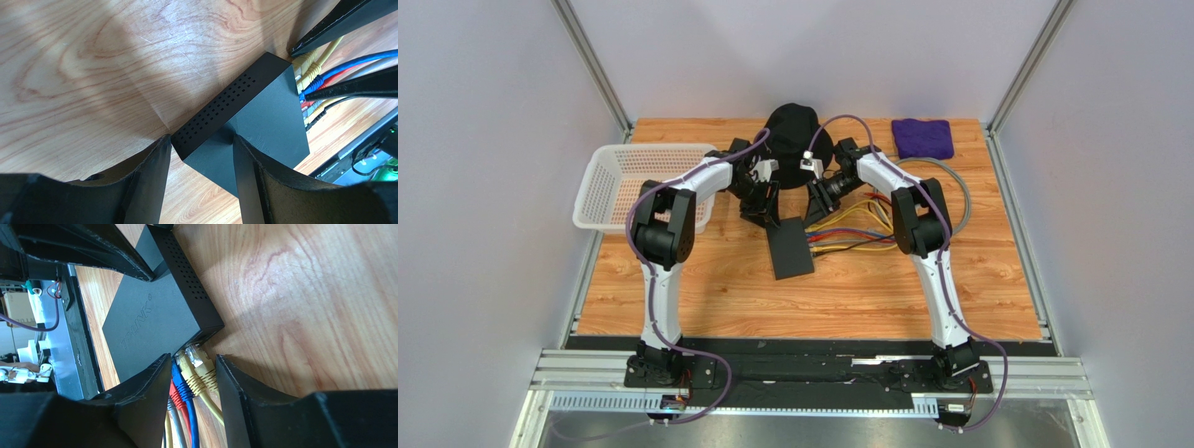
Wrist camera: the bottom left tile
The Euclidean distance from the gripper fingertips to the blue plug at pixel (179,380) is 2.5 cm.
